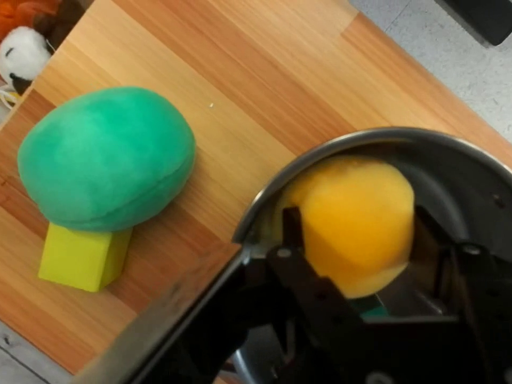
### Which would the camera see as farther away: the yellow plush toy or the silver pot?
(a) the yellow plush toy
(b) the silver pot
b

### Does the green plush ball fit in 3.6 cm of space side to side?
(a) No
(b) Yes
a

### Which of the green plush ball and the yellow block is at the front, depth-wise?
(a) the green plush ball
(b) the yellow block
a

